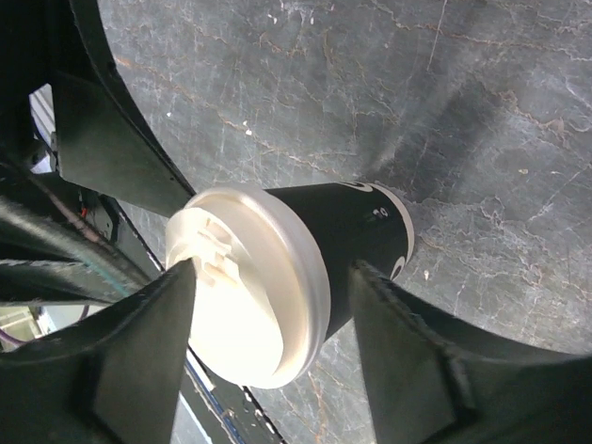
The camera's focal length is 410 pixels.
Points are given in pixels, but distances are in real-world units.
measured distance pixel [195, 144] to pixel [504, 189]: 24.9 cm
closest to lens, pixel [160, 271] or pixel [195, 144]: pixel [195, 144]
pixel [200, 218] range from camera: 15.5 cm
